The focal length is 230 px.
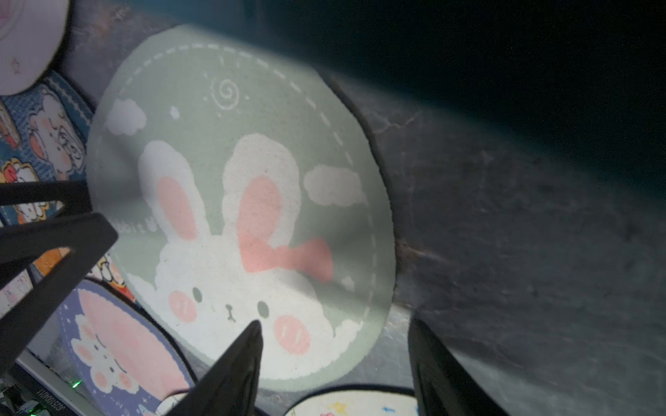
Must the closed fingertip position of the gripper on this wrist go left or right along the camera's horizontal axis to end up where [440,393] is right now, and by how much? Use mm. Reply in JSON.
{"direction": "right", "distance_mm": 35}

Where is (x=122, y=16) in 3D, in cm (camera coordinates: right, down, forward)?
(-9.3, -7.8, 10.3)

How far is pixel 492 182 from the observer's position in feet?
0.241

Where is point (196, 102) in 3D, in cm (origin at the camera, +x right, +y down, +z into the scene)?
(-5.9, -4.1, 10.1)

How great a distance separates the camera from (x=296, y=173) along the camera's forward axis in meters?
0.095

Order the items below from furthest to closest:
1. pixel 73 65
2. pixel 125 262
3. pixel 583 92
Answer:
pixel 125 262
pixel 73 65
pixel 583 92

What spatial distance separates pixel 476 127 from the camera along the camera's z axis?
7.1cm

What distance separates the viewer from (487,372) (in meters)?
0.090

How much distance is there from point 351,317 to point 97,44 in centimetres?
17.0

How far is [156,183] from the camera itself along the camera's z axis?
122 mm

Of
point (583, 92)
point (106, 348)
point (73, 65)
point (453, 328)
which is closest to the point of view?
point (583, 92)

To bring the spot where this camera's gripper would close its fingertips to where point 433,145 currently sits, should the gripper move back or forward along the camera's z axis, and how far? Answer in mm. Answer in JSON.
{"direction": "back", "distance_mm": 19}

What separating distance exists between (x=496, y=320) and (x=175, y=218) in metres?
0.151

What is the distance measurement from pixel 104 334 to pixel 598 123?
30.4 centimetres

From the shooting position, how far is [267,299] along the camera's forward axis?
118 mm

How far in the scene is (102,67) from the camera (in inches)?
4.53

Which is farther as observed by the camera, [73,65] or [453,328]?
[73,65]

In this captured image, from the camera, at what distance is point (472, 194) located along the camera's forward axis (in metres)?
0.076

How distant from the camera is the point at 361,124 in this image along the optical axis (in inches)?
3.22

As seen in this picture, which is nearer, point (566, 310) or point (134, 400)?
point (566, 310)

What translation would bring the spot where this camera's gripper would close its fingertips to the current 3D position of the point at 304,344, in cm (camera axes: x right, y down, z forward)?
(-1.5, 1.5, 2.2)

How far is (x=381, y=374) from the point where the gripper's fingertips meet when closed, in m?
0.033

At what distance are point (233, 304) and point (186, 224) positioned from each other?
0.155 ft

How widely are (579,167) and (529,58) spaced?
0.105 feet

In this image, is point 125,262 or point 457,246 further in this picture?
point 125,262

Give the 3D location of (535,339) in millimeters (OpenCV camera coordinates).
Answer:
(71, 44, 81)

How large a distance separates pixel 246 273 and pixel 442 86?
112 millimetres
